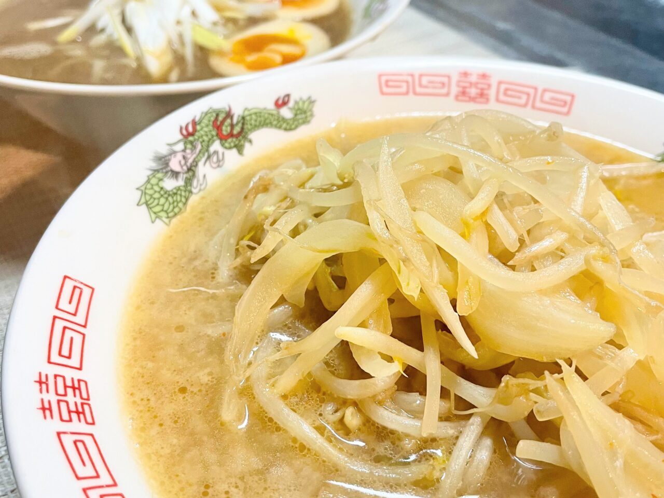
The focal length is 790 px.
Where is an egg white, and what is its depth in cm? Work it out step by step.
Pixel: (272, 27)
Edges: (208, 60), (322, 30)
Apparent span = √((322 − 208)² + (60 − 30)²) = 118 px
True span ≈ 5.3 cm
Depth = focal length × true span ÷ apparent span = 790 × 5.3 ÷ 118 = 35.5 cm
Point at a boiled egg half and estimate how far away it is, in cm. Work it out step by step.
Pixel: (270, 47)
Edges: (210, 63), (325, 32)
Apparent span = √((325 − 210)² + (63 − 32)²) = 119 px
True span ≈ 5.3 cm
Depth = focal length × true span ÷ apparent span = 790 × 5.3 ÷ 119 = 35.2 cm
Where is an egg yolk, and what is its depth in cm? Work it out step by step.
Pixel: (266, 51)
Edges: (231, 54), (305, 49)
Apparent span = √((305 − 231)² + (54 − 49)²) = 74 px
True span ≈ 3.3 cm
Depth = focal length × true span ÷ apparent span = 790 × 3.3 ÷ 74 = 35.2 cm
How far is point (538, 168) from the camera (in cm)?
22.7
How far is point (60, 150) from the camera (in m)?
0.294
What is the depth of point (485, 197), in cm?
21.2
